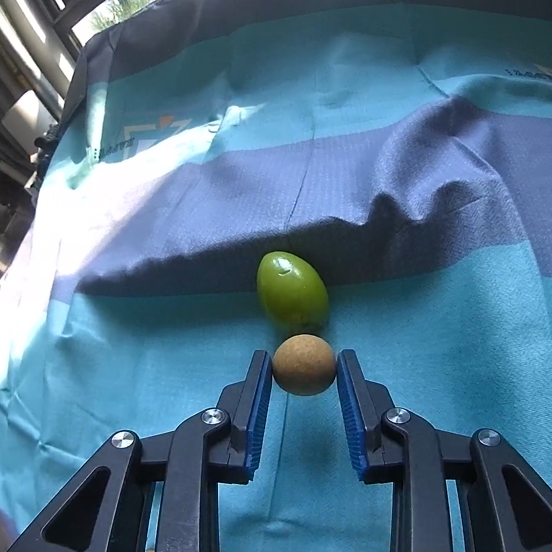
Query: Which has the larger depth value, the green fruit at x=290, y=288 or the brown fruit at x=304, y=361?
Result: Looks like the green fruit.
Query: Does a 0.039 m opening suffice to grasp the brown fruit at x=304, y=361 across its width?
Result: yes
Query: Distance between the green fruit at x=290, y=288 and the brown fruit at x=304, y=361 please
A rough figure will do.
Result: About 4 cm apart.
